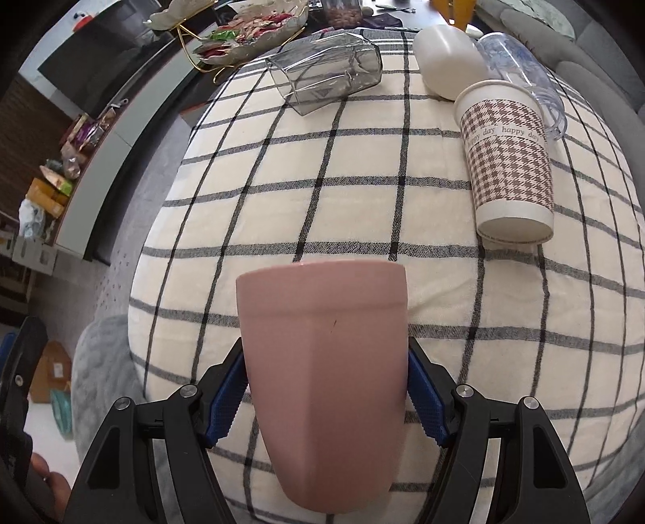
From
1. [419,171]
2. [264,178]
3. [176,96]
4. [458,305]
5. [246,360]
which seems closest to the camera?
[246,360]

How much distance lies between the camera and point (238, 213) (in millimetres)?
181

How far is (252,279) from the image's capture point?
8.5 centimetres

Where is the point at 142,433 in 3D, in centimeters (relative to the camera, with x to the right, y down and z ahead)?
(-6.3, 5.3, 5.4)

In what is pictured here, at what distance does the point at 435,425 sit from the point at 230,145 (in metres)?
0.262

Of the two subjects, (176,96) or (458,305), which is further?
(176,96)

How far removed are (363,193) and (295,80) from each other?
11.8cm

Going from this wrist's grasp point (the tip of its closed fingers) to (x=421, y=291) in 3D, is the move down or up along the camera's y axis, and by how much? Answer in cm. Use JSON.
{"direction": "up", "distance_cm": 2.8}

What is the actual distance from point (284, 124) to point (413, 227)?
0.502 ft

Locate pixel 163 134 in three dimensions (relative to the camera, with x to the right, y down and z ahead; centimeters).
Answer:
(-104.7, -92.4, 114.4)

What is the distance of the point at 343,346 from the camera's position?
7.7cm

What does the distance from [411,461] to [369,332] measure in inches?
4.14

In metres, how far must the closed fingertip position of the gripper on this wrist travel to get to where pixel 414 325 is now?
0.050

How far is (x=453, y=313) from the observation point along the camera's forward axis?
131 millimetres

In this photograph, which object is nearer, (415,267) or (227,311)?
(415,267)

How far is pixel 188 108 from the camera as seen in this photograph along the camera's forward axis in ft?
1.410

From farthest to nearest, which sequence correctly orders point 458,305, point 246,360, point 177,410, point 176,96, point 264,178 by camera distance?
point 176,96 > point 264,178 > point 458,305 > point 246,360 > point 177,410

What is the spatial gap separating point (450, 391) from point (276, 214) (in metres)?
0.154

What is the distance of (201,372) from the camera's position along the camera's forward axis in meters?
0.157

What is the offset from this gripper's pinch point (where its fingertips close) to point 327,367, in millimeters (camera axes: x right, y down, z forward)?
(-1, -8, -54)

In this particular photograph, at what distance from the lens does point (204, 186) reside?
200 millimetres

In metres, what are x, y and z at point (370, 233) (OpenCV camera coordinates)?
(0.028, -0.028, 0.154)

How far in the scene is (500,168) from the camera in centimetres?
9.8

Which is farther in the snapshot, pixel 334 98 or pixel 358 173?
pixel 334 98

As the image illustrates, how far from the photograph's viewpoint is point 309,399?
2.96 inches

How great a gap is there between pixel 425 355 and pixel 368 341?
0.110ft

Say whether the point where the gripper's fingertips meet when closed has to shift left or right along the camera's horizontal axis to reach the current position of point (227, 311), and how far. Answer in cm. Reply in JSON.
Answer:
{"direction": "left", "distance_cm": 7.0}
